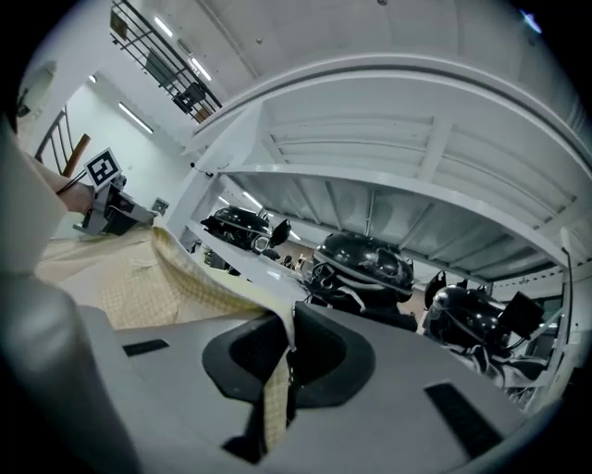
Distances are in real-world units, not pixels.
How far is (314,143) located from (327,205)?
1256 mm

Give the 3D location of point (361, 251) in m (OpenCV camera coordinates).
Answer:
(0.158, 0.041, 0.323)

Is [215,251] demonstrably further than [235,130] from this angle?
No

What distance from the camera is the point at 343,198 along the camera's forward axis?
613 mm

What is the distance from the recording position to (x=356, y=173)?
410 millimetres

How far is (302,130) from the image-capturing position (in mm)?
1444

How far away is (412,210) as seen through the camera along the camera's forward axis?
1.412ft

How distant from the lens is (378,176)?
1.232 ft

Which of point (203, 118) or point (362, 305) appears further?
point (203, 118)

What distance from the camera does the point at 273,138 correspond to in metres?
1.752

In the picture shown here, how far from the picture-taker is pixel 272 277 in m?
0.404

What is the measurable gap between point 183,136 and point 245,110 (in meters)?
2.454

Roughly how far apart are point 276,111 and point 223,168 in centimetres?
77.8

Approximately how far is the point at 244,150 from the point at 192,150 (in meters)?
2.607

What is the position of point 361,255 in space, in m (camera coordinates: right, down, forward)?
(0.153, 0.049, 0.311)

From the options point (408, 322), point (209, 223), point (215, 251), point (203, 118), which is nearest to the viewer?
point (408, 322)

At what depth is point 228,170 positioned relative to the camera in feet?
2.595
